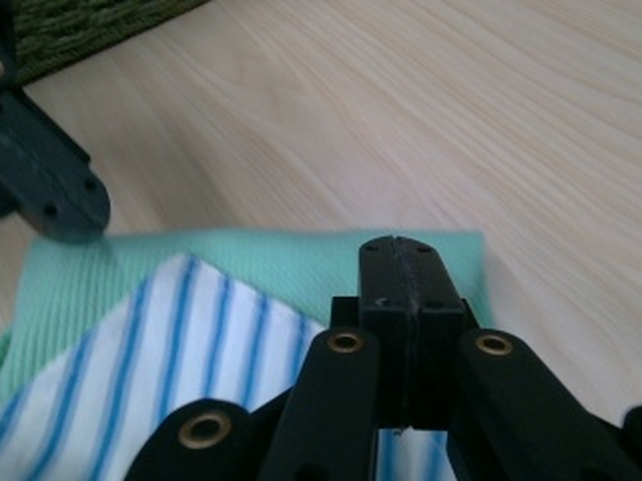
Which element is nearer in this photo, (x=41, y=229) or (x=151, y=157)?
(x=41, y=229)

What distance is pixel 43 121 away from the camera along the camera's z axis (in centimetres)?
12.7

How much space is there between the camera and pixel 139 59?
272 mm

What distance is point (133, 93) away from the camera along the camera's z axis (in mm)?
255

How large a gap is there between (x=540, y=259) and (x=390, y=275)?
0.114 meters

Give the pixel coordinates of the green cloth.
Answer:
(255, 261)

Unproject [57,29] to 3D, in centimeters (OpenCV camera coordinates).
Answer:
(-15.0, -12.1, 25.8)

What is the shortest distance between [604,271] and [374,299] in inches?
5.21

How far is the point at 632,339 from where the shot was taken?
0.146 metres

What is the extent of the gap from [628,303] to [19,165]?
198mm

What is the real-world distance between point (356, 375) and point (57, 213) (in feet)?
0.317

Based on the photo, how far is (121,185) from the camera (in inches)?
8.64

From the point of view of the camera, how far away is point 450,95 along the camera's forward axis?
218 mm

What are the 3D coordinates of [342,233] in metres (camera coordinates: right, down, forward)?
(0.009, -0.003, 0.172)

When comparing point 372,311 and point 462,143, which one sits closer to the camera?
point 372,311

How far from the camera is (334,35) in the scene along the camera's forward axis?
25.6 centimetres

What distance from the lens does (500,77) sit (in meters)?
0.220

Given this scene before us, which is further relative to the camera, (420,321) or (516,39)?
(516,39)
